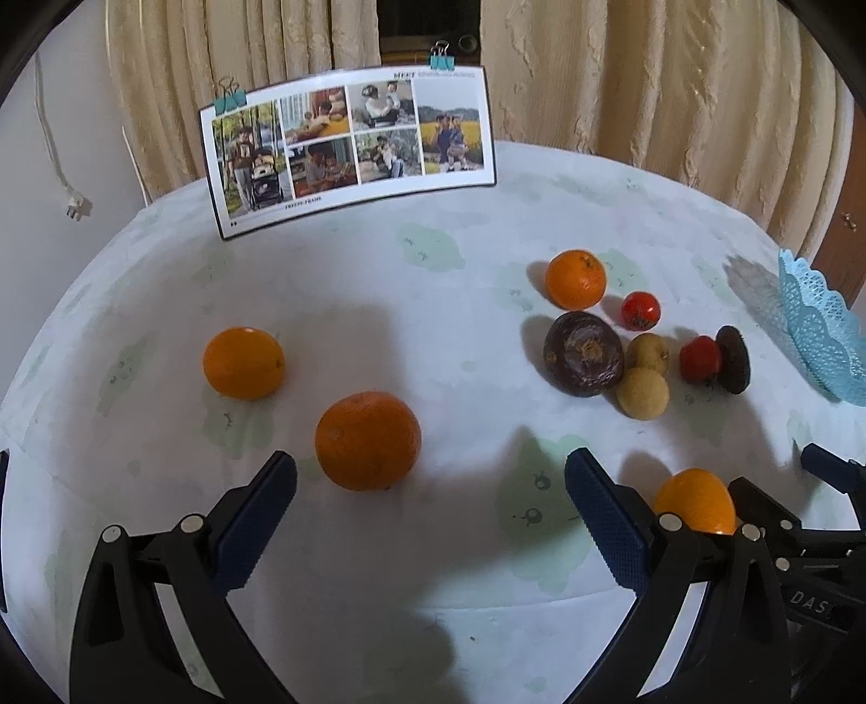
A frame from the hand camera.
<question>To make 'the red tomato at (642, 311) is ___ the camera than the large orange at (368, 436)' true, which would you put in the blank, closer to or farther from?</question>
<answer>farther from</answer>
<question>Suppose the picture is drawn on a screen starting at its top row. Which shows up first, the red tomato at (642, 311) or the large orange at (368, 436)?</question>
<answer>the red tomato</answer>
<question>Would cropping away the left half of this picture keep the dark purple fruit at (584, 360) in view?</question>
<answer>yes</answer>
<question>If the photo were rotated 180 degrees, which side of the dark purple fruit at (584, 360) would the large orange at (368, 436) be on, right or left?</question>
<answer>right</answer>
